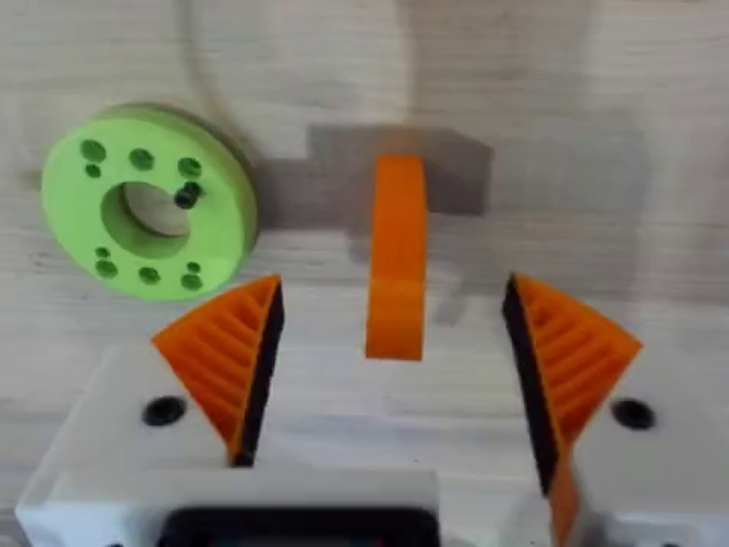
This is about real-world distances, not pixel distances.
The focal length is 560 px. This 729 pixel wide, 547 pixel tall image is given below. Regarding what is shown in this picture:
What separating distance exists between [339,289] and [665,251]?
0.159 m

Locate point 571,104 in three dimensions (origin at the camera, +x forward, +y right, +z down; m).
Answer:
(0.225, 0.085, -0.070)

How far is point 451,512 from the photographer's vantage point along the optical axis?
380mm

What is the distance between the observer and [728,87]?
217 millimetres

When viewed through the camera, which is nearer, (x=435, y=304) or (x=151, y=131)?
(x=151, y=131)

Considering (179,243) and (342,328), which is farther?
(342,328)

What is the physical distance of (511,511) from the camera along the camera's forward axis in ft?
1.233

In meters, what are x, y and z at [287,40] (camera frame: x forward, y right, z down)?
(0.218, -0.030, -0.092)

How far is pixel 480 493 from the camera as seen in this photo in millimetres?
367

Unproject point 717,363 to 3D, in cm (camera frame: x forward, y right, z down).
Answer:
(29.6, 19.2, 4.9)

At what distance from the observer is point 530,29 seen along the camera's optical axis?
0.690 feet

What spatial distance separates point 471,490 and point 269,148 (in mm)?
258

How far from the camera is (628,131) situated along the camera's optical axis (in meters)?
0.229

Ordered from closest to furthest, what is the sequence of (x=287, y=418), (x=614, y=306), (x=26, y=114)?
(x=26, y=114)
(x=614, y=306)
(x=287, y=418)

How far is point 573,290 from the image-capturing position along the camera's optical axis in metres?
0.275

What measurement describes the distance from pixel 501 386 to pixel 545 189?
0.400 feet

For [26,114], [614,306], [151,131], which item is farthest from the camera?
[614,306]

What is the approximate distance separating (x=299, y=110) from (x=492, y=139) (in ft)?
0.271

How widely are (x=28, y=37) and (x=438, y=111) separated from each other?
0.166m

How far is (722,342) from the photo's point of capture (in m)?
0.287

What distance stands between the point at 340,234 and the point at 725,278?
189 millimetres

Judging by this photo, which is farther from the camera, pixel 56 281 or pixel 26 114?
pixel 56 281

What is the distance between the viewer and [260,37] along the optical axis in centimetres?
21.8
